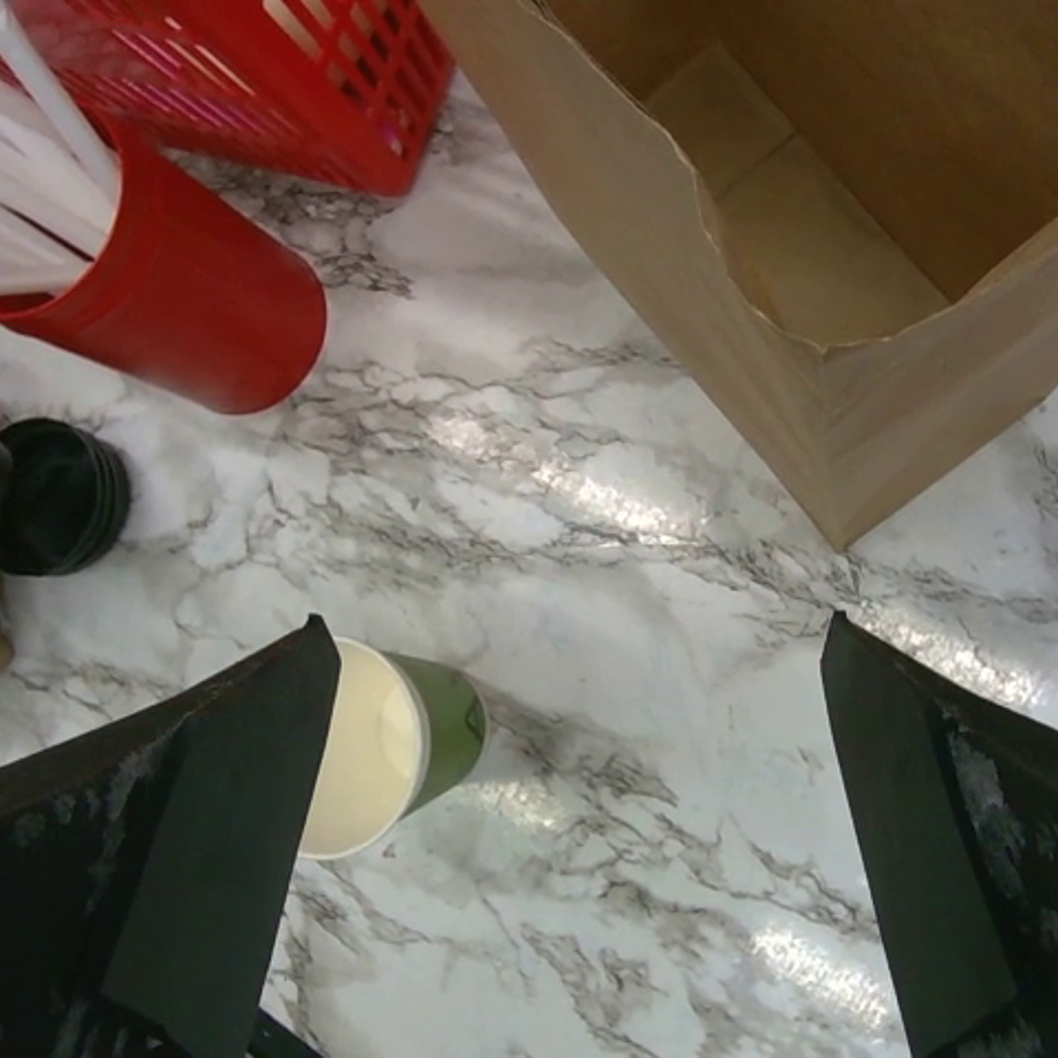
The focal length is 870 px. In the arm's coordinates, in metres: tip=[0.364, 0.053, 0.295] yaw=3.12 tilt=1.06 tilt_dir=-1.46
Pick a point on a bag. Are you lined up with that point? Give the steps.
Bag: pixel (878, 214)
Where the gripper would land, going straight down: (734, 670)
Error right in the image ≈ 0.080 m
Error up in the image ≈ 0.219 m
Image right, in the arm's axes = (cos(yaw), sin(yaw)) = (cos(3.12), sin(3.12)) = (-1.000, 0.022)
Image up, in the arm's axes = (-sin(yaw), cos(yaw)) = (-0.022, -1.000)
Move = error right × image right + error up × image up = 0.080 × (-1.000, 0.022) + 0.219 × (-0.022, -1.000) = (-0.085, -0.217) m
Goal = tip + move = (0.364, 0.053) + (-0.085, -0.217) = (0.279, -0.164) m
Distance to move = √((-0.085)² + (-0.217)²) = 0.233 m
Lined up (within 0.02 m)? 0.233 ≥ 0.02, so no
